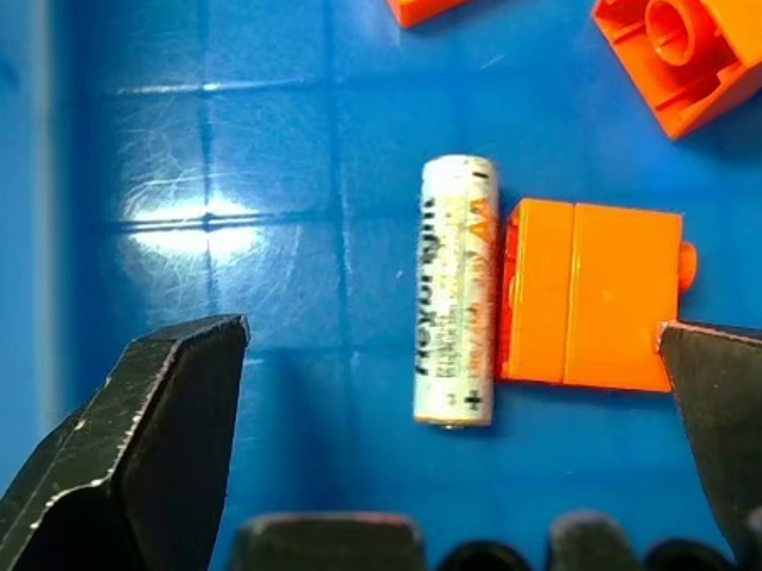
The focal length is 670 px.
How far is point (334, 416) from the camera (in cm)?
11.6
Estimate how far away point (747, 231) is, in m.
0.12
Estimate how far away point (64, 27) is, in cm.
12.1
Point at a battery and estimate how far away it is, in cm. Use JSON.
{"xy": [457, 226], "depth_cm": 11.0}
